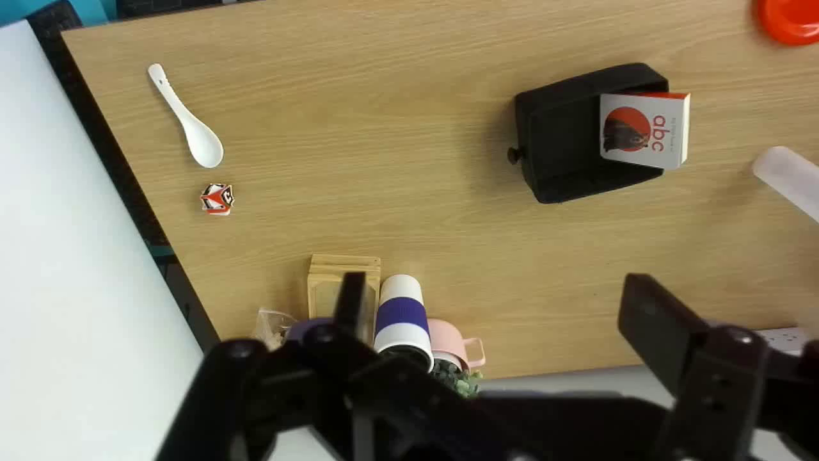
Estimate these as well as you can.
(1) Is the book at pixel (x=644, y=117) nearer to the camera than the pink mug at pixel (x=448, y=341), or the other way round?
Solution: the book
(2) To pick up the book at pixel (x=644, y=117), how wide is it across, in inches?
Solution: 4.3 inches
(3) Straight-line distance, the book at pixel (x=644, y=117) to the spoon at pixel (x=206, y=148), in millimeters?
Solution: 573 millimeters
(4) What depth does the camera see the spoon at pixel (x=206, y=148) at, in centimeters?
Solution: 64.7 centimeters
